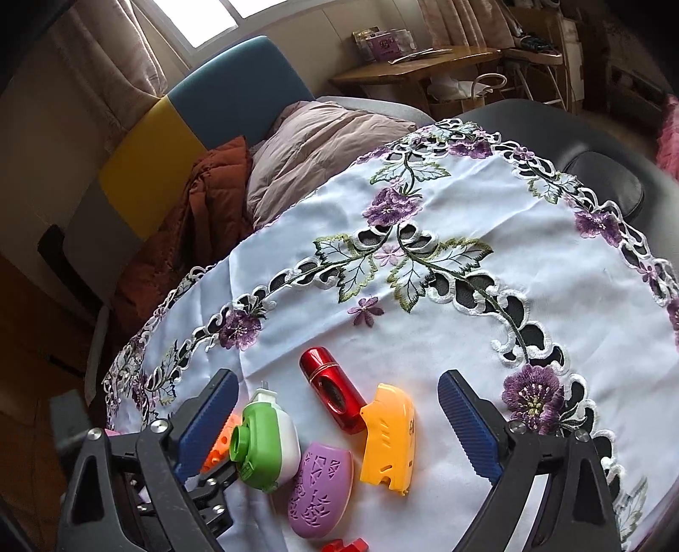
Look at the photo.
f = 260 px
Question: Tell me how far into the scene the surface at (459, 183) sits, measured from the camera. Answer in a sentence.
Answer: Relative to the camera, the surface at (459, 183) sits at a depth of 23.8 cm.

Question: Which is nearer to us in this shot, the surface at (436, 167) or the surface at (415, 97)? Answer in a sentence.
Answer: Checking the surface at (436, 167) against the surface at (415, 97), the one with less depth is the surface at (436, 167).

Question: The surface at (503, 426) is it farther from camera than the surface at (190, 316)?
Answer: nope

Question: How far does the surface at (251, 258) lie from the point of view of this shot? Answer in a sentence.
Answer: The camera sees the surface at (251, 258) at a depth of 31.9 cm.

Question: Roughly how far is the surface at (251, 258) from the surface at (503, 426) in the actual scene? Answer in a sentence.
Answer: Measured point to point, the surface at (251, 258) and the surface at (503, 426) are 31.5 cm apart.

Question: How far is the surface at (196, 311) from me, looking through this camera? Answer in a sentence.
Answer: The surface at (196, 311) lies at roughly 31.7 cm from the camera.

